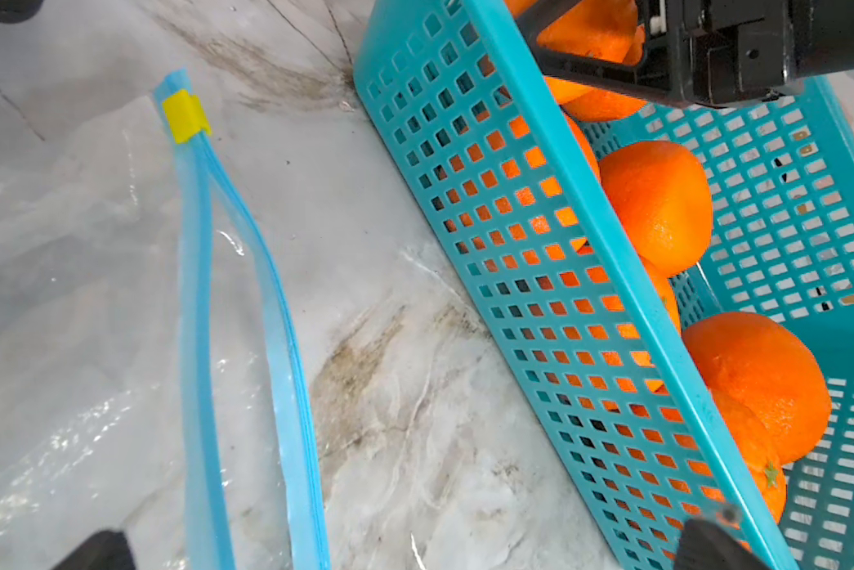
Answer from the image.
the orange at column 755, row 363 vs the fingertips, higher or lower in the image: Higher.
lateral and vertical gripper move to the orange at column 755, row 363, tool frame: Right by 175 mm; down by 87 mm.
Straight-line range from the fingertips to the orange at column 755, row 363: 252 mm.
